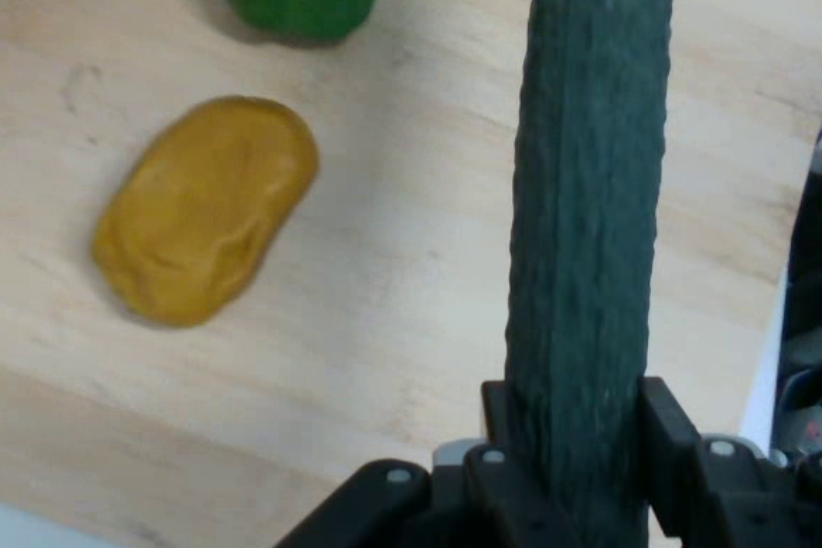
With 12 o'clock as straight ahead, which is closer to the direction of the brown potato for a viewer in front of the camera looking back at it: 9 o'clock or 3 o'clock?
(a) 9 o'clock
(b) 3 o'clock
b
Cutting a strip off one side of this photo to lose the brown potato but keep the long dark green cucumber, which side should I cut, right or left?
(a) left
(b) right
a
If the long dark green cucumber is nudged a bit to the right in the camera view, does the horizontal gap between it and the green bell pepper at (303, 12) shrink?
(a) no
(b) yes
a
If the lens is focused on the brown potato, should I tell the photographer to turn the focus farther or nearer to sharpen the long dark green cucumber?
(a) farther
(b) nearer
b
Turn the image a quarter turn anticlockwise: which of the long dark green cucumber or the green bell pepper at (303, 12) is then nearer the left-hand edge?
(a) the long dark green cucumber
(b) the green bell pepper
b
